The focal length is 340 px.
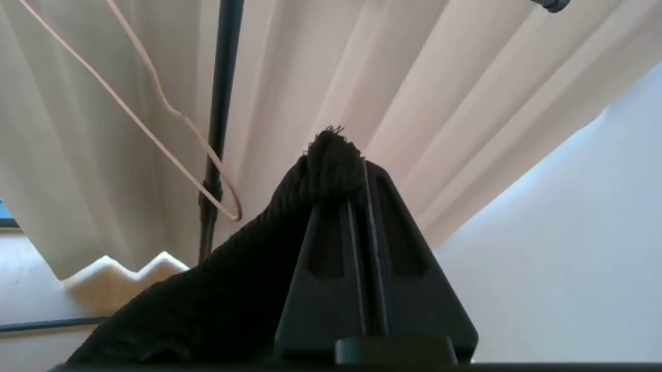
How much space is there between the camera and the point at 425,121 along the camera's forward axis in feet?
2.44

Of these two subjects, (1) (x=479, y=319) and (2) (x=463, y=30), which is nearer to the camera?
(2) (x=463, y=30)

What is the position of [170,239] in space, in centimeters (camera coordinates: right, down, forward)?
(-48.5, 15.9, 102.1)

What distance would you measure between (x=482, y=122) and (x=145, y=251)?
1031 millimetres

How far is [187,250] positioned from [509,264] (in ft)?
3.46

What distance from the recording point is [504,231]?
43.96 inches

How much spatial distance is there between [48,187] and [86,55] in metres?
0.39

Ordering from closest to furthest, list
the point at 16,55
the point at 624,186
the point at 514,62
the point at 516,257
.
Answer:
the point at 16,55 < the point at 514,62 < the point at 624,186 < the point at 516,257

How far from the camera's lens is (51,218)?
2.665 ft

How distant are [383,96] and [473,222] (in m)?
0.78

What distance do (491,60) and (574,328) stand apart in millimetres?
770

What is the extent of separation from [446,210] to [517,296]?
34.6 cm

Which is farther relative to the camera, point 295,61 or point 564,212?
point 564,212

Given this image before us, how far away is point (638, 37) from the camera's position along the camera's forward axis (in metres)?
0.64

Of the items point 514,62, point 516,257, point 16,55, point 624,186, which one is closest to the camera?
point 16,55

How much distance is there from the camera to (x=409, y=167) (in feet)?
2.92

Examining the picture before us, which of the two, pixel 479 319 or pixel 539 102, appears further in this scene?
pixel 479 319

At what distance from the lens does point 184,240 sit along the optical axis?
103.0 cm

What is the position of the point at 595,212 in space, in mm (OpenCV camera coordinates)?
(698, 65, 861)

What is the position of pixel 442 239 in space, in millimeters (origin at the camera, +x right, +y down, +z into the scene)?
(467, 212, 1366)

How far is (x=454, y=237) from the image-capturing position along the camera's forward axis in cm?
133.3

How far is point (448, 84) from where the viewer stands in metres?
0.66

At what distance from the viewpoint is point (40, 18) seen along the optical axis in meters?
0.45
